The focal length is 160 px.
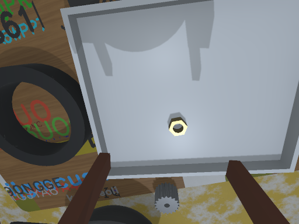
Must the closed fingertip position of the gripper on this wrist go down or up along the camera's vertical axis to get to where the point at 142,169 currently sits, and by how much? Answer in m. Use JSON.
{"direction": "down", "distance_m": 0.034}

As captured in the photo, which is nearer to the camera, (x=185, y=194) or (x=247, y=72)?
(x=247, y=72)

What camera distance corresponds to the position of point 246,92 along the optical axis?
0.150 m

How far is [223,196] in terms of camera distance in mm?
204

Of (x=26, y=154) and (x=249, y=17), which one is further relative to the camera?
(x=26, y=154)

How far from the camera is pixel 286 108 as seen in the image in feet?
0.504

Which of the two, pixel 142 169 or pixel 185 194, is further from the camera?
pixel 185 194

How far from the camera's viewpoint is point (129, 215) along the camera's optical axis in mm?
181

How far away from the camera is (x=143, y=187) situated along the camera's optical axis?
0.673 ft

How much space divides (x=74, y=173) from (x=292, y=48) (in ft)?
0.856

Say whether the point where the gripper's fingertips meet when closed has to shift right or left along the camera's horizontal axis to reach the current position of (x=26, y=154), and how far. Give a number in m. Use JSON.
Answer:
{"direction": "left", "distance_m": 0.138}

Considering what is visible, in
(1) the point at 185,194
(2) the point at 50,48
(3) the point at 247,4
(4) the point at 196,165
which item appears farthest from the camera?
(1) the point at 185,194

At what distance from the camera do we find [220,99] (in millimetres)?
154

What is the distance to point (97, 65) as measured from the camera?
0.488 feet

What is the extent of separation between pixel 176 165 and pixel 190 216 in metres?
0.093

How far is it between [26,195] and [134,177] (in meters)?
0.166

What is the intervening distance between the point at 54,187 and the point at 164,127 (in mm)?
172

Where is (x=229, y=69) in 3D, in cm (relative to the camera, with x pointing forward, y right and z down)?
(14.4, 7.1, -3.8)

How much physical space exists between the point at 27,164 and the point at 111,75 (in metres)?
0.162

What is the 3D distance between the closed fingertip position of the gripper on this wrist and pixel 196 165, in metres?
0.096

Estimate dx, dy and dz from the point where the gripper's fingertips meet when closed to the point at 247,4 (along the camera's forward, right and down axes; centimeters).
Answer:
(2.8, 6.5, -11.5)

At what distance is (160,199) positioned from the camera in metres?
0.183

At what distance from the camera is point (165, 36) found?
0.449ft

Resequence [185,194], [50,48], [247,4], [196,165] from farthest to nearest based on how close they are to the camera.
[185,194]
[196,165]
[50,48]
[247,4]

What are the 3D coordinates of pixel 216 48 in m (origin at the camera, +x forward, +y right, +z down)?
(0.138, 0.058, -0.055)

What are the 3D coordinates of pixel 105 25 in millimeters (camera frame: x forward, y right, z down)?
(136, -37, -73)

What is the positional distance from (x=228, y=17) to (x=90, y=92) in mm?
134
